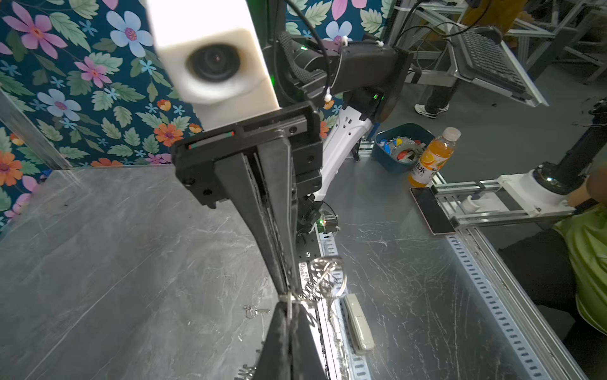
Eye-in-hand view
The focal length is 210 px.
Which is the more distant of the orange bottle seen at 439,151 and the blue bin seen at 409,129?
The blue bin
